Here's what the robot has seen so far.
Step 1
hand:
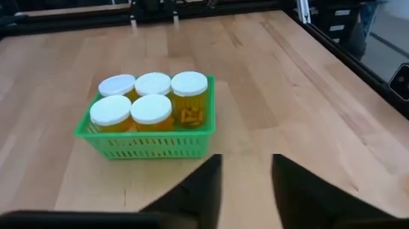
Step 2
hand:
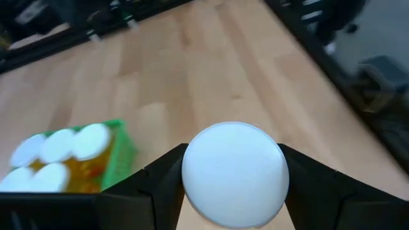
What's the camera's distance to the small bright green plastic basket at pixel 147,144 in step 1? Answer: It's roughly 27.4 centimetres from the lens.
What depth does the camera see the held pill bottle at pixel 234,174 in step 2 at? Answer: The camera is 8.5 centimetres from the held pill bottle at pixel 234,174 in step 2.
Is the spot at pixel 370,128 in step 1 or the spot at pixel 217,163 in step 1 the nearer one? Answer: The spot at pixel 217,163 in step 1 is in front.
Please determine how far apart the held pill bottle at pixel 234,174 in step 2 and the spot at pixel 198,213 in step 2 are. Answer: Estimated: 2.1 centimetres.
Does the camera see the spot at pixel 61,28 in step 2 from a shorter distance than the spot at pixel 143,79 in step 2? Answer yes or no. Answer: No
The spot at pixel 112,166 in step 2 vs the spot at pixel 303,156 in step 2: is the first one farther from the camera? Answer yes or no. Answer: Yes
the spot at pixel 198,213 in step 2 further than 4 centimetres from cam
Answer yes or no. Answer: Yes
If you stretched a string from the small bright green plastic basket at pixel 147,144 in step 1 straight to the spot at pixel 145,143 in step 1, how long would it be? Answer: Close to 0.2 centimetres.
